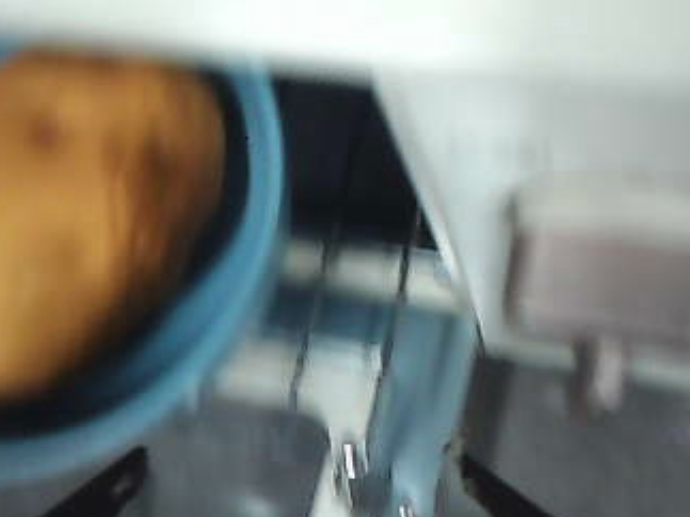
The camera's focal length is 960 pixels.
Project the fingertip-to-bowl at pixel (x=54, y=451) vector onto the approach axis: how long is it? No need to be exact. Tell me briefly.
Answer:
Around 5 cm forward.
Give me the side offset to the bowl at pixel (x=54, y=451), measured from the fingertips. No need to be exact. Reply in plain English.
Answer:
5 cm left to line up with the bowl at pixel (x=54, y=451).
